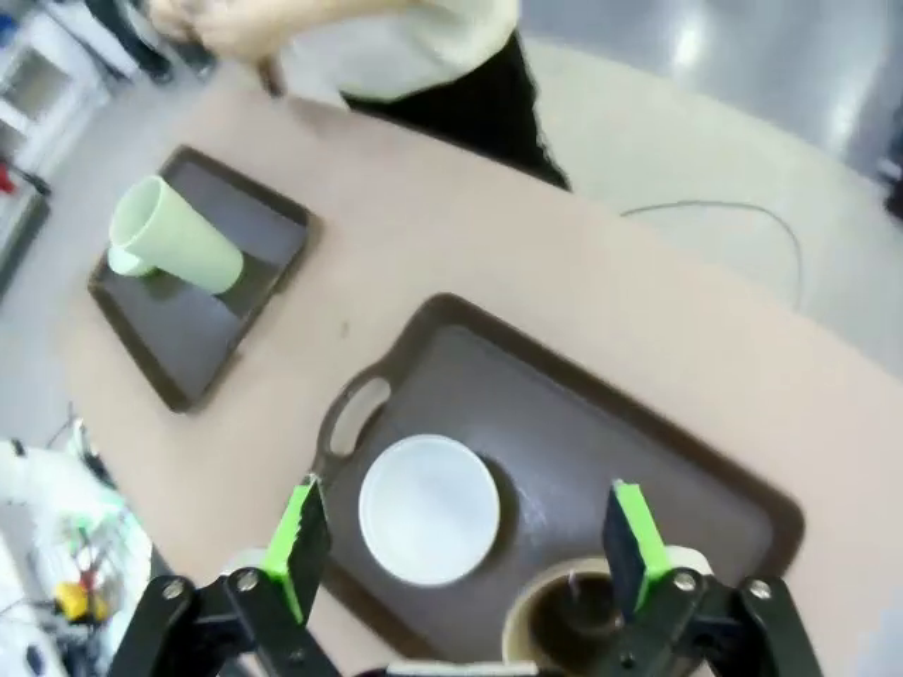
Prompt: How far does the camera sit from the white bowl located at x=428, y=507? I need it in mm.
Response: 419 millimeters

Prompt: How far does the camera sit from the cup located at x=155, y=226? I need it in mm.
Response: 442 millimeters

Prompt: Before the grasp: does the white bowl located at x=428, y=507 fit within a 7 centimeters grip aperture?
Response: nope

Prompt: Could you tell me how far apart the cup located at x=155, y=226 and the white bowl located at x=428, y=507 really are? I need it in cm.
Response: 37.9 centimeters

